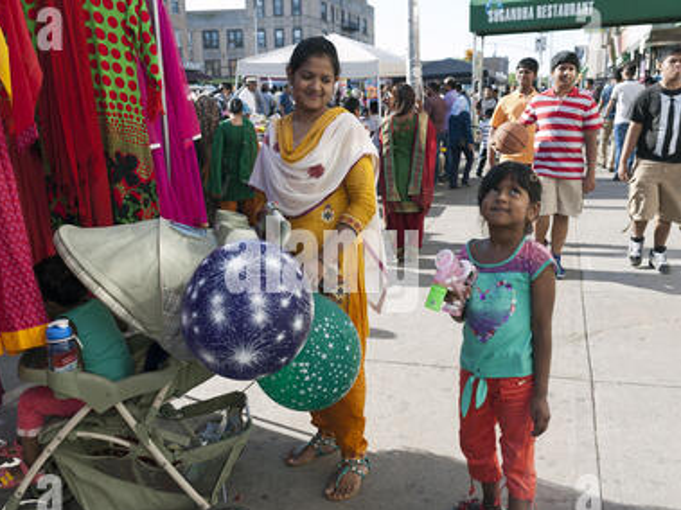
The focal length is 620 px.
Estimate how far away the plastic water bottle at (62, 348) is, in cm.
209.7
